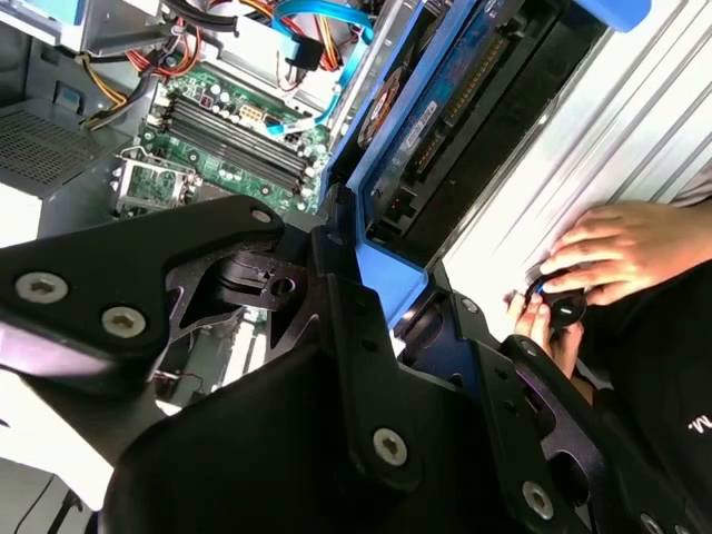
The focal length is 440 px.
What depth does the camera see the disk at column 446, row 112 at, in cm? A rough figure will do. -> 12 cm
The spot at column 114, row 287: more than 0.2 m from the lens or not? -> no
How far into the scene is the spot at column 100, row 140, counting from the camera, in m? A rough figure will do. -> 0.39 m
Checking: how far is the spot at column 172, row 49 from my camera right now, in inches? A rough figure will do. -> 14 in
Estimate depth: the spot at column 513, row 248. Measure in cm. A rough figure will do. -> 50 cm
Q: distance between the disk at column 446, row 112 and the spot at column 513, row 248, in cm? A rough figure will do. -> 41 cm
